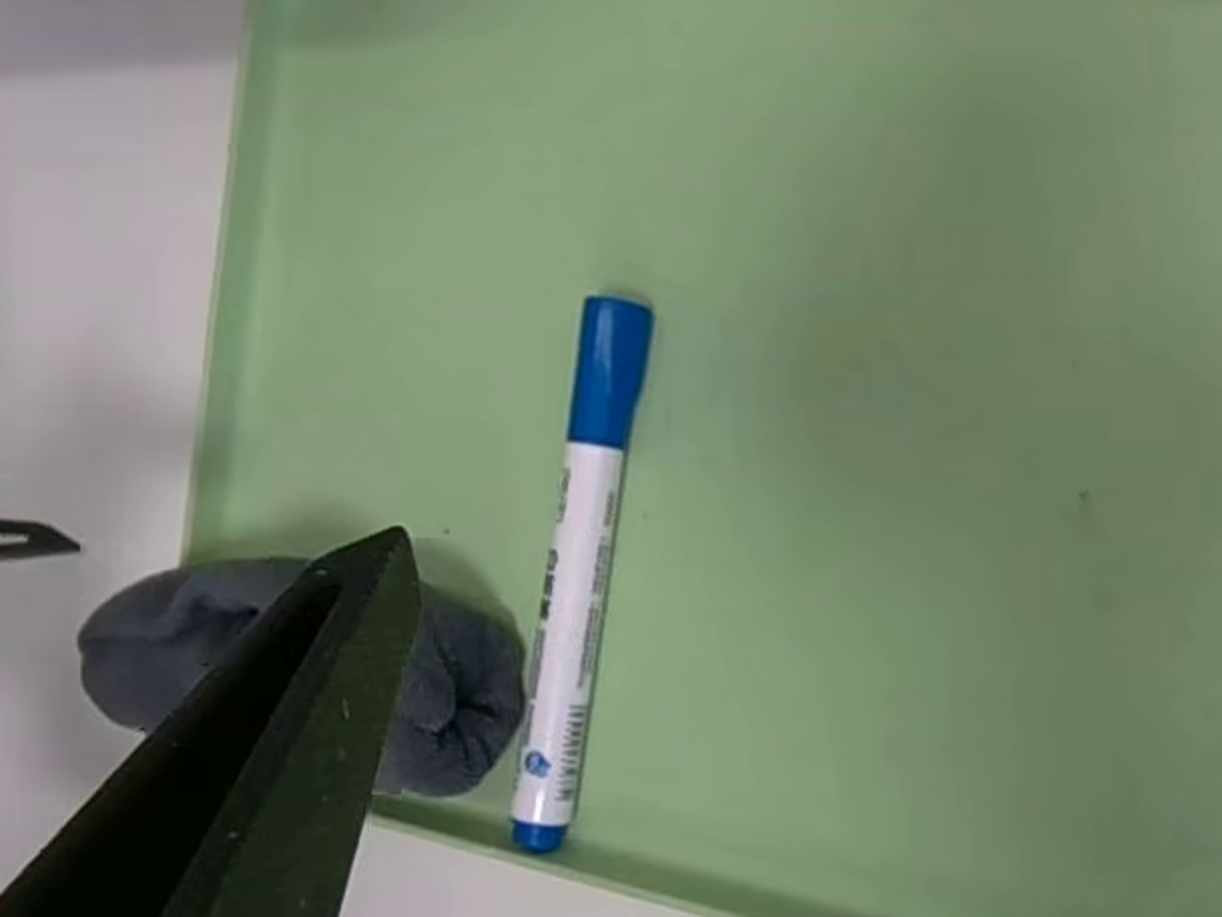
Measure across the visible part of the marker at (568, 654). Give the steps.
Actual size: about 14.7 cm
Endpoints: (539, 853), (620, 298)
Apparent size = sqrt((620 - 539)^2 + (853 - 298)^2) = 561 px
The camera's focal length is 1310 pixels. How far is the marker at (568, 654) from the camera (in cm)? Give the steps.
Depth = focal length * actual size / apparent size = 1310 * 14.7 / 561 = 34.3 cm
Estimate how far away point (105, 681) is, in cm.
34.6
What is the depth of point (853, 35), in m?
0.332
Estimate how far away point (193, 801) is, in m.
0.092
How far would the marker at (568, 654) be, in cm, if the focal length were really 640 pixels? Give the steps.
Depth = focal length * actual size / apparent size = 640 * 14.7 / 561 = 16.8 cm
